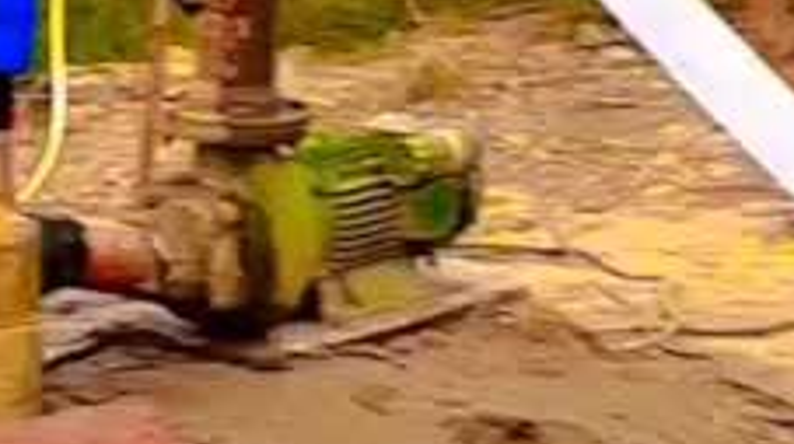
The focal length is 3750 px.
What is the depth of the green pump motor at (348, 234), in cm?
414.1
